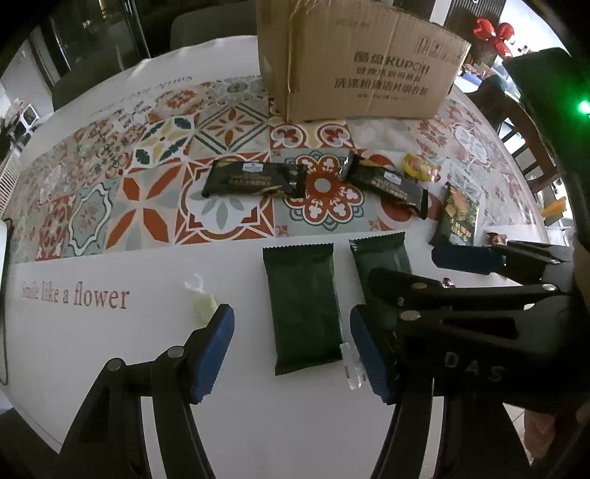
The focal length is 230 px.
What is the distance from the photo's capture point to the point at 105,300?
0.156 meters

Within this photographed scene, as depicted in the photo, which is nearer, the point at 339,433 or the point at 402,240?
the point at 339,433

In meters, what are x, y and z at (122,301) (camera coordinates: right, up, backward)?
(-0.152, -0.046, -0.157)

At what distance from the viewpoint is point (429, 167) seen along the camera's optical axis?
0.196 metres

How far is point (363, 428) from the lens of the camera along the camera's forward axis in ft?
0.424

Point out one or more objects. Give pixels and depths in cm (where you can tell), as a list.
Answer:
- table (92, 350)
- white tablecloth (110, 350): 14.1 cm
- plain brown cardboard box (354, 62): 15.6 cm

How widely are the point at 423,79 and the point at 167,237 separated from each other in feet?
1.075

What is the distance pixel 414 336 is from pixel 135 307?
0.199m

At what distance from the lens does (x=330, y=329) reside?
5.92 inches

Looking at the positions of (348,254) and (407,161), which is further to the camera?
(407,161)

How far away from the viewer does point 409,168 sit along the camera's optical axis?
197 mm

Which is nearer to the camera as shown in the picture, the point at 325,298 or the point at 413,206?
the point at 325,298

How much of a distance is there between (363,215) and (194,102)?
27.8 centimetres

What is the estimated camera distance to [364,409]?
135 millimetres

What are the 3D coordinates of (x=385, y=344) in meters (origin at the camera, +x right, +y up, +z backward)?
(0.037, -0.037, -0.078)

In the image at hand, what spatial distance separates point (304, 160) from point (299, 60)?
10.1 centimetres

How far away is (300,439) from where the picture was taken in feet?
0.415

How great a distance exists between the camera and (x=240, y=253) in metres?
0.176
